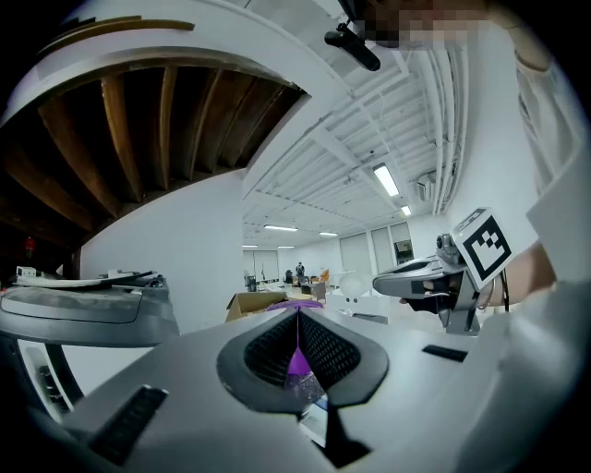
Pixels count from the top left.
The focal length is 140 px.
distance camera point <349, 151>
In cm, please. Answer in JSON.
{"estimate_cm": 179.1}

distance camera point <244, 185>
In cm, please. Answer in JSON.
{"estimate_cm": 204.5}

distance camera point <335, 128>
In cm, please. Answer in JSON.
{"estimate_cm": 144.2}

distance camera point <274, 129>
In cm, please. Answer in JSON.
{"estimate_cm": 128.1}

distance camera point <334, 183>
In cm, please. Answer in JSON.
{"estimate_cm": 260.5}

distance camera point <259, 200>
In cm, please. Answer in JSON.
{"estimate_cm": 292.1}

